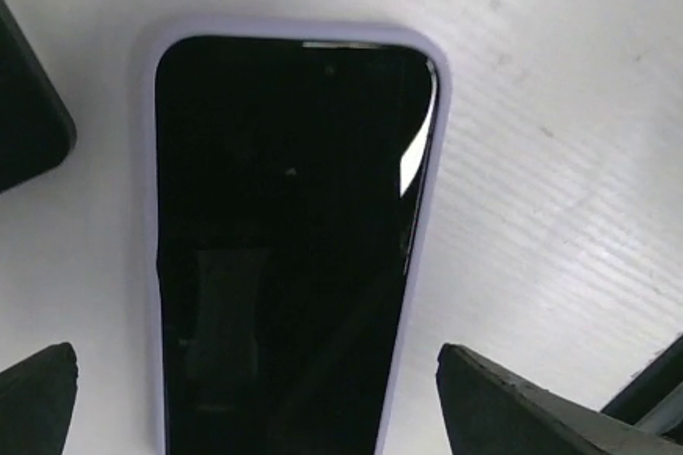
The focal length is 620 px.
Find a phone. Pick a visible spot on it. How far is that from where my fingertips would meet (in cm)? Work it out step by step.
Where the fingertips would meet: at (256, 355), depth: about 14.9 cm
Phone: at (293, 133), depth: about 15.7 cm
Ahead = object depth - fingertip depth = 15.7 - 14.9 = 0.8 cm
Right of the fingertips: about 0.9 cm
Down from the fingertips: about -5.6 cm
Straight-line distance = sqrt(ahead^2 + right^2 + down^2) = sqrt(0.8^2 + 0.9^2 + (-5.6)^2) = 5.7 cm
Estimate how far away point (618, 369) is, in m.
0.21
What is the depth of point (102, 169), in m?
0.17
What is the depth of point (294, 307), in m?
0.18
